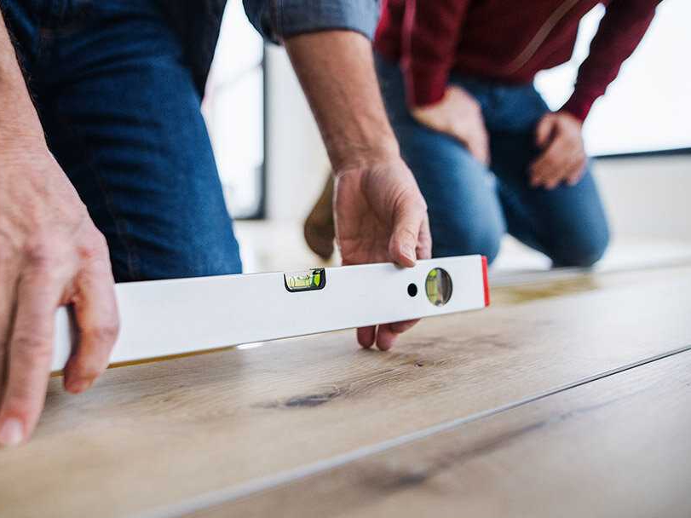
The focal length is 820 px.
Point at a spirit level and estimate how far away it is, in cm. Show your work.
Position in the image: (278, 307)
Edge pixels: (56, 334), (486, 279)
Span in the image = √((486 - 56)² + (334 - 279)²) = 434 px
True span ≈ 36.0 cm
Depth = focal length × true span / span in the image = 820 × 36.0 / 434 = 68.0 cm
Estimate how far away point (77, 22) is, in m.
0.91
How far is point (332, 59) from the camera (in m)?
0.90
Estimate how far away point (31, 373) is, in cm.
55.6
